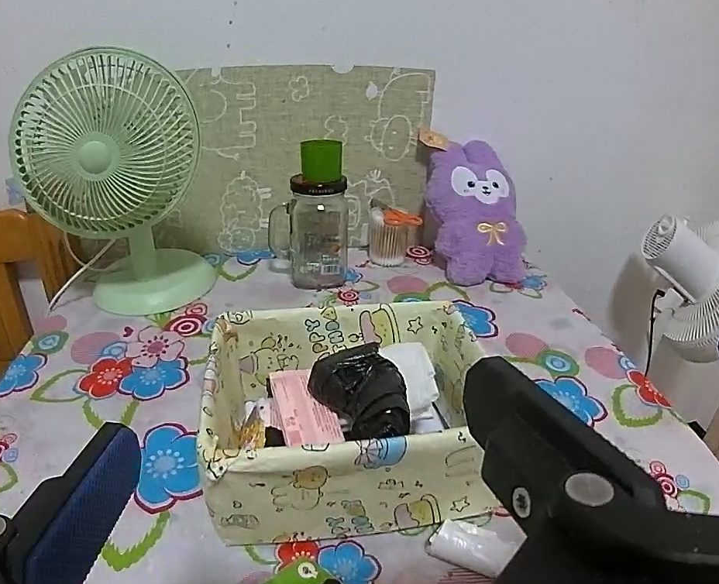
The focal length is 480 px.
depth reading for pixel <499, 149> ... 72.2 cm.
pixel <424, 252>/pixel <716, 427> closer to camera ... Pixel <424, 252>.
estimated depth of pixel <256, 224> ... 71.2 cm.
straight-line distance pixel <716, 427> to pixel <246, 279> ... 143.5 cm.
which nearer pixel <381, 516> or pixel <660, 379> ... Pixel <381, 516>.
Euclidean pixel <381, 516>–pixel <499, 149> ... 61.4 cm.
